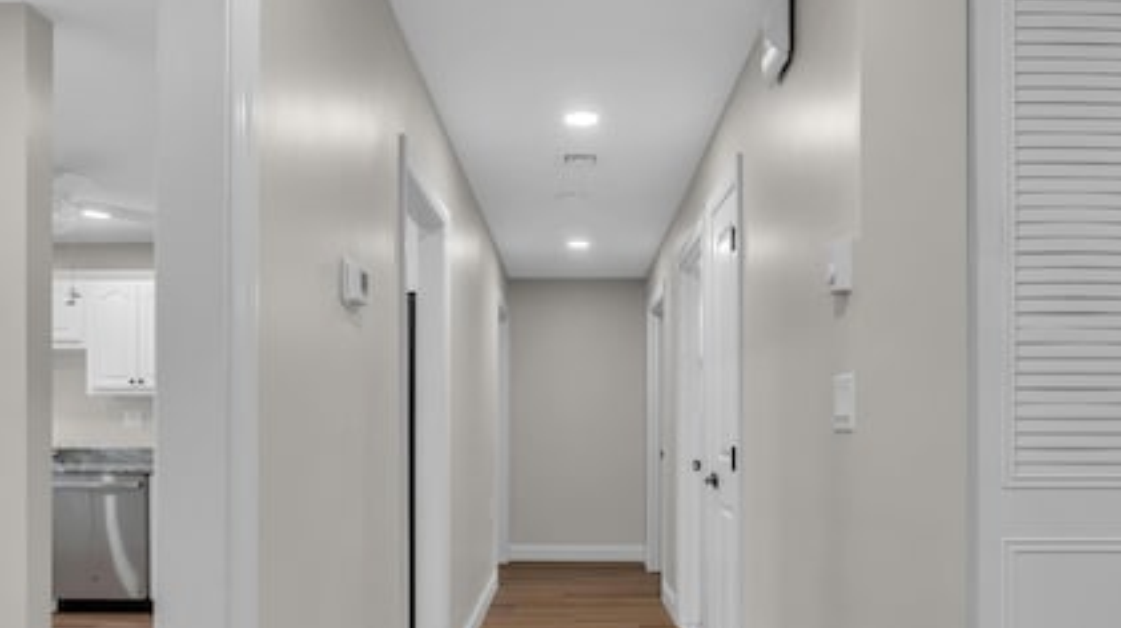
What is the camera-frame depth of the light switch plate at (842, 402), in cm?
204.7
